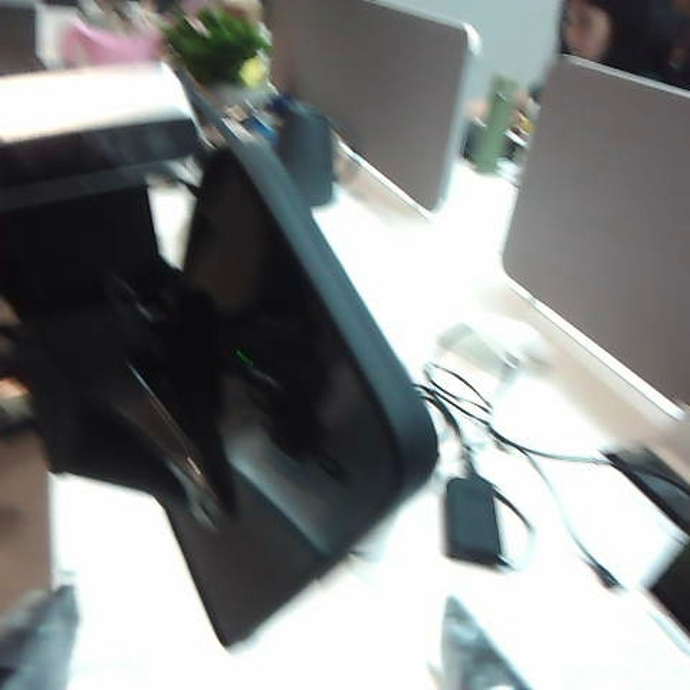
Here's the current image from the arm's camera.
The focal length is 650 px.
Compute the distance between the fingertips and the phone at (311, 390). Use a full sentence.

The straight-line distance between the gripper tips and the phone at (311, 390) is 4.1 centimetres.

